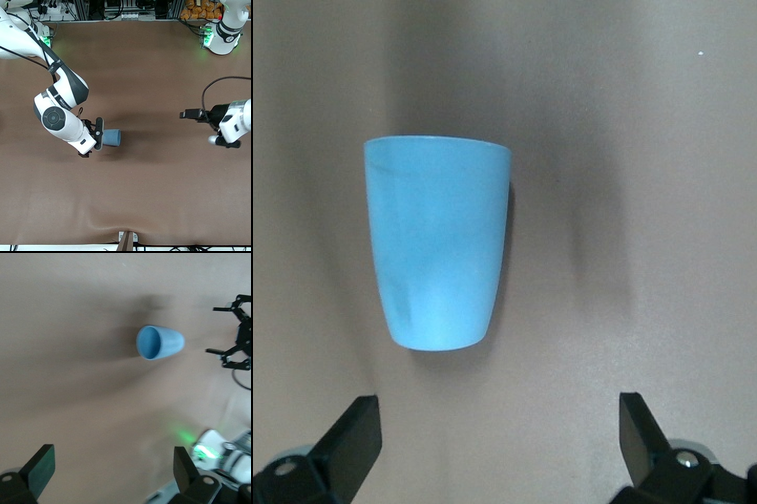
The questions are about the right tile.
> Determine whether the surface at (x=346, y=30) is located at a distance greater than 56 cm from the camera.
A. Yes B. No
B
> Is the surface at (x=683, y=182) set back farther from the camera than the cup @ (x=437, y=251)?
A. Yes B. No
A
